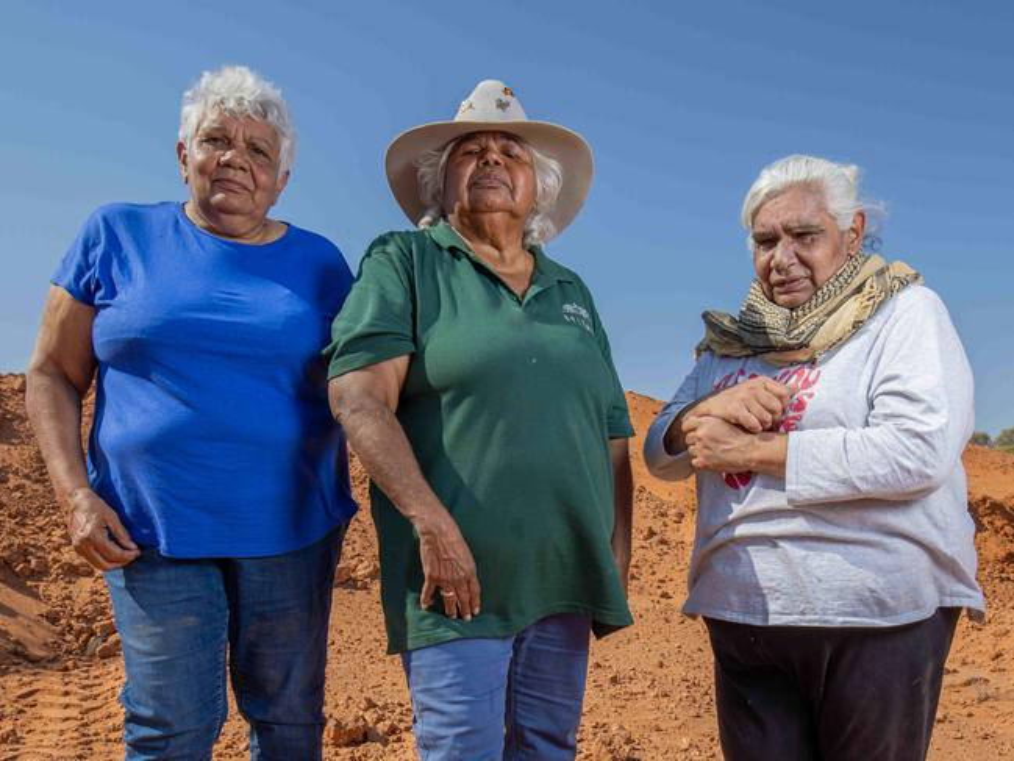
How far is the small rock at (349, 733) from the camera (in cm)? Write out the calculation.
Opposite edges: (326, 731), (368, 731)
Real size ≈ 20.2 cm
Size in pixels = 368 - 326 = 42 px
Focal length ≈ 1040 px
Depth = focal length × real size / size in pixels = 1040 × 20.2 / 42 = 500.2 cm
